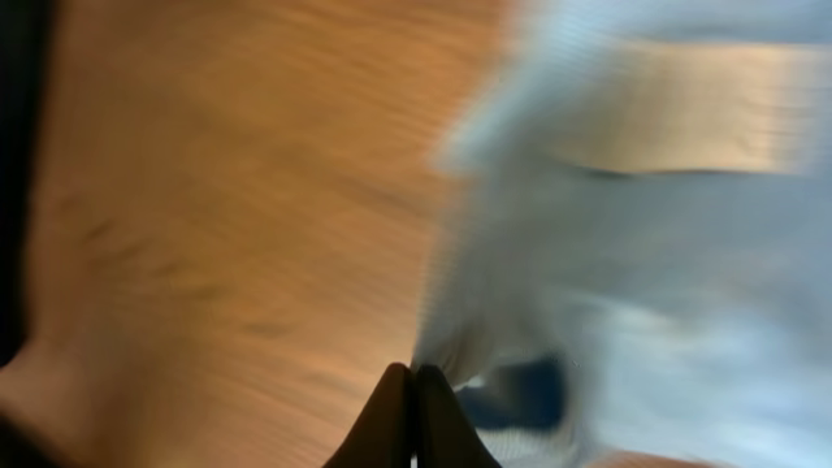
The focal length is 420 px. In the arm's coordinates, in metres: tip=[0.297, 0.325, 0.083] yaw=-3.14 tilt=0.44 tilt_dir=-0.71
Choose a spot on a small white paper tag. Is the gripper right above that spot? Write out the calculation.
Small white paper tag: at (703, 105)
Spot straight below the gripper: (482, 289)
Offset right in the picture ≈ 0.072 m
Offset up in the picture ≈ 0.071 m
Picture right, in the arm's axes = (cos(yaw), sin(yaw)) = (cos(-3.14), sin(-3.14)) = (-1.000, -0.002)
Picture up, in the arm's axes = (-sin(yaw), cos(yaw)) = (0.002, -1.000)
Move = offset right × picture right + offset up × picture up = 0.072 × (-1.000, -0.002) + 0.071 × (0.002, -1.000) = (-0.072, -0.071) m
Goal = tip + move = (0.297, 0.325) + (-0.072, -0.071) = (0.225, 0.254) m
Distance to move = √((-0.072)² + (-0.071)²) = 0.101 m
Lined up (within 0.02 m)? 0.101 ≥ 0.02, so no
